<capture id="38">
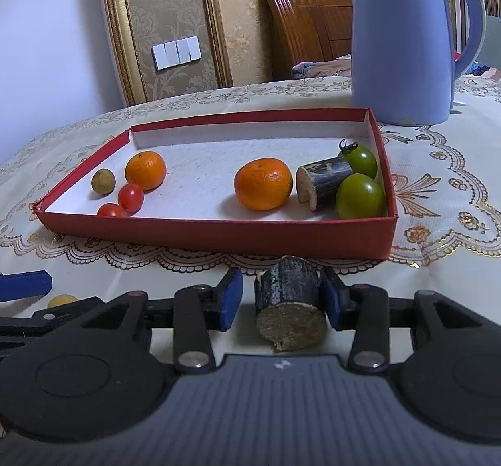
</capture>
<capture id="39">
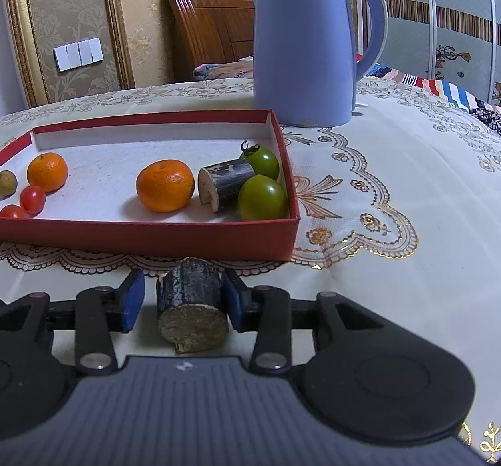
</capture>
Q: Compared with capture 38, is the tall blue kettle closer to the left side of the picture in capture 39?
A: Yes.
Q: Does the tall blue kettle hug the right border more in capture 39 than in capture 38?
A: No.
